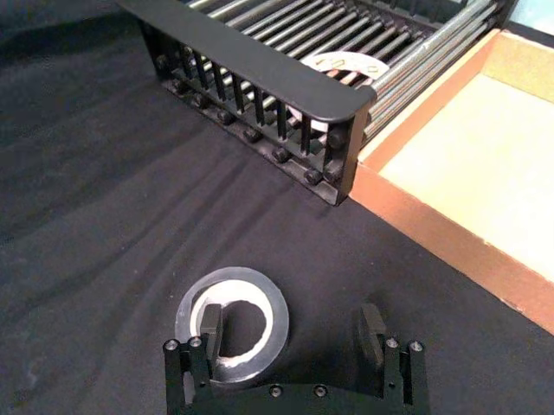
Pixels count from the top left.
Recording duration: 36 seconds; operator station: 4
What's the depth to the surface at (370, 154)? 21.6 cm
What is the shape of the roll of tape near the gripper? A circular ring
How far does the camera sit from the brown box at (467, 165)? 25.2 cm
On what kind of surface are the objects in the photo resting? A black cloth
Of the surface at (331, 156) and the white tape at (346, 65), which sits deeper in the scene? the white tape at (346, 65)
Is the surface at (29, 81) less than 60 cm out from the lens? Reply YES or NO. YES
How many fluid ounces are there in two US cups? 16 fluid ounces
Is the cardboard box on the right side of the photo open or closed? The cardboard box is open.
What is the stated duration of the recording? The recording lasts 36 seconds.
